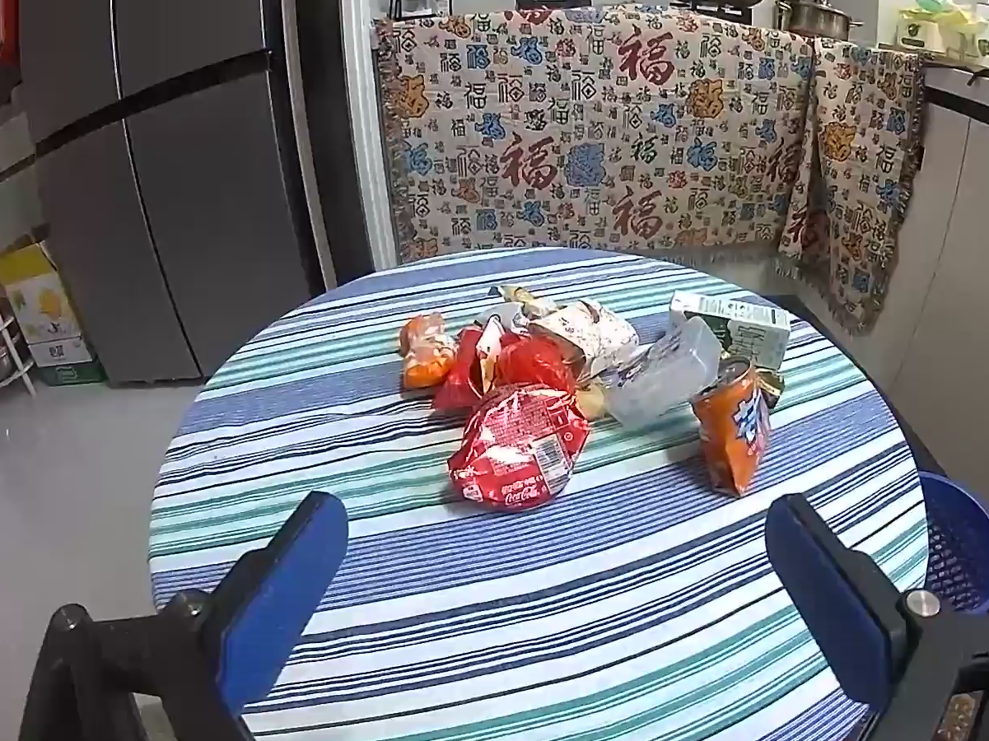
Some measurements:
Between the orange snack bag at column 730, row 408 and the patterned cloth at column 675, row 133, the greater distance from the camera belongs to the patterned cloth.
Ranking the blue perforated trash basket and the red foil bag at column 524, row 438 by depth, the farther comes out as the blue perforated trash basket.
The red foil bag at column 524, row 438 has a width of 78mm.
